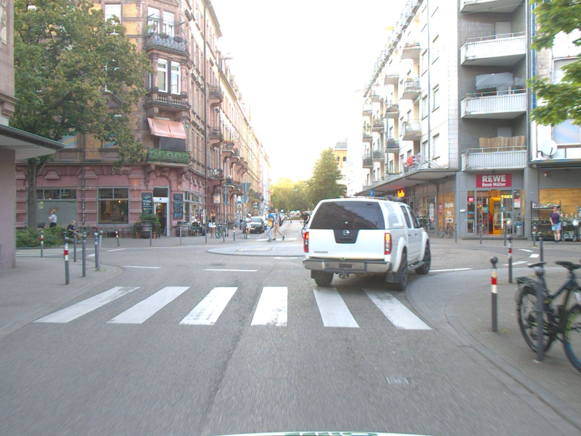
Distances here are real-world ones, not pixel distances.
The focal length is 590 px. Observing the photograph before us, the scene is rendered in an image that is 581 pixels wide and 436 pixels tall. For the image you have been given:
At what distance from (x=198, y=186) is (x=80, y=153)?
1116 cm

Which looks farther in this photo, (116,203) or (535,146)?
(116,203)

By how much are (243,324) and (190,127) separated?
34787mm

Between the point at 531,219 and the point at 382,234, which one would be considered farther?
the point at 531,219

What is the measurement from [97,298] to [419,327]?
18.9ft

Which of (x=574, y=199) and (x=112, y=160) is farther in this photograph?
(x=112, y=160)

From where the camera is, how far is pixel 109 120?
32.9m

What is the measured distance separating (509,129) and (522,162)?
267 cm

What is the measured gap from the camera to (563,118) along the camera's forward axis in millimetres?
10882

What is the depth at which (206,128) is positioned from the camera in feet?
163

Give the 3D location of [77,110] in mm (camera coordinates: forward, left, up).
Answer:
(37204, 13474, 6462)

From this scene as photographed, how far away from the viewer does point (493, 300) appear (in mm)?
10060

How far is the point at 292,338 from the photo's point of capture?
23.6 ft

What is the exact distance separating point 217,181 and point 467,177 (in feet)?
84.7

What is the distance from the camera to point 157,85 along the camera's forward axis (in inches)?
1449

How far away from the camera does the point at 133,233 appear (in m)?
37.0

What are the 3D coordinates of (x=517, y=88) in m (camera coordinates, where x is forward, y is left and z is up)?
(31.06, -12.11, 6.60)

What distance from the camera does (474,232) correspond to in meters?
31.4

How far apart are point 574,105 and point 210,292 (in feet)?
23.4

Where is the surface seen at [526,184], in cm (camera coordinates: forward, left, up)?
(2991, -1213, 162)

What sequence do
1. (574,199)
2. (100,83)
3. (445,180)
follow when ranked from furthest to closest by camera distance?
(445,180)
(100,83)
(574,199)

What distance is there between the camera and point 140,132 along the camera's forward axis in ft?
122

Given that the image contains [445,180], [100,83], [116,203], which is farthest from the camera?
[116,203]
